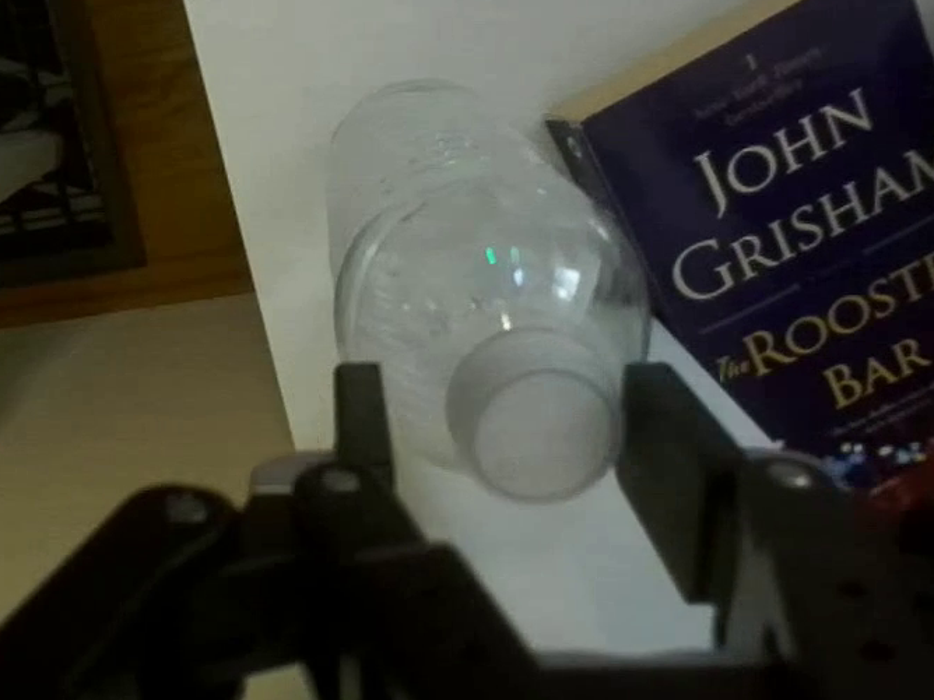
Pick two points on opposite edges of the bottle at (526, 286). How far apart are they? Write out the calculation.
True span ~ 6.1 cm
Edges: (335, 300), (643, 279)
Apparent span = sqrt((643 - 335)**2 + (300 - 279)**2) = 309 px
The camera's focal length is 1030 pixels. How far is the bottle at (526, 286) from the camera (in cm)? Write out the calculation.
Depth = focal length * true span / apparent span = 1030 * 6.1 / 309 = 20.3 cm
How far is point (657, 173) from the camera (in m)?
0.324
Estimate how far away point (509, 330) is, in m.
0.175
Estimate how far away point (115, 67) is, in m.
0.990
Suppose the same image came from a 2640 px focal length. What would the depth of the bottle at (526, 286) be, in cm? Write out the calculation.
Depth = focal length * true span / apparent span = 2640 * 6.1 / 309 = 52.1 cm
